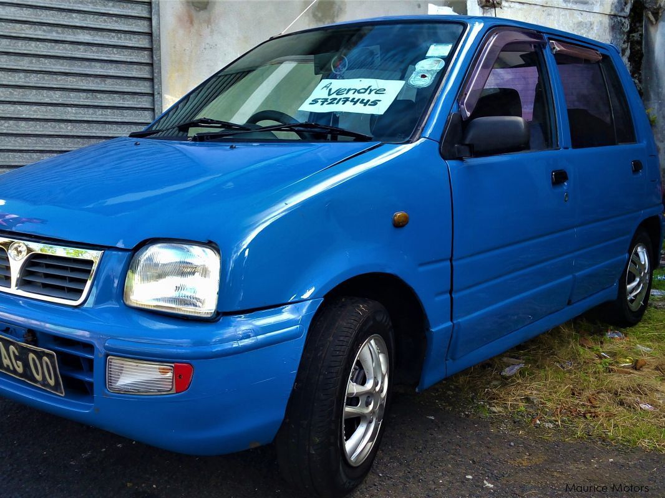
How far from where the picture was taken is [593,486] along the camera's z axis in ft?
8.61

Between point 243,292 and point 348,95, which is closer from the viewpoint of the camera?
point 243,292

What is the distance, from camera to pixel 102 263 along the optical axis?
207cm

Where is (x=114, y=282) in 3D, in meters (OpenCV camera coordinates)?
(-0.63, 0.10, 2.04)

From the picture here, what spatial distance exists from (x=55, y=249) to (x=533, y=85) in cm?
236

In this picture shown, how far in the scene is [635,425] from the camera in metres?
3.19

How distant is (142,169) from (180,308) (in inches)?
27.1

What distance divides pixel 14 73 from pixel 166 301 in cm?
533

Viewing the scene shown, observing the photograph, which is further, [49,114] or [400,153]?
[49,114]

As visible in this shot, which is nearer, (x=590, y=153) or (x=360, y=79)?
(x=360, y=79)

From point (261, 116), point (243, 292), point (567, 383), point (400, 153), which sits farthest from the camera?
point (567, 383)

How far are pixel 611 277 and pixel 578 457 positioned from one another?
150 centimetres

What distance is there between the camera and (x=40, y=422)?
2.94 meters

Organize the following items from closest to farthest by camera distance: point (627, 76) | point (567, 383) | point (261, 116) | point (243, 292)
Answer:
point (243, 292) → point (261, 116) → point (567, 383) → point (627, 76)

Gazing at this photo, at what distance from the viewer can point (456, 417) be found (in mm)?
3199

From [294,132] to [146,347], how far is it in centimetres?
117

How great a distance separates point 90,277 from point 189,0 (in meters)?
5.49

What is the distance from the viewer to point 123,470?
8.51 feet

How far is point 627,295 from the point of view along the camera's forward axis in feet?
14.6

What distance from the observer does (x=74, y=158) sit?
2.87 m

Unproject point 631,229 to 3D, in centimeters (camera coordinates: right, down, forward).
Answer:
(177, -12, 418)

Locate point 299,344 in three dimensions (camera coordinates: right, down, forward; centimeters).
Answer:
(-10, 29, 210)

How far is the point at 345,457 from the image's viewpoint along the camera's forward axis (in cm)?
237
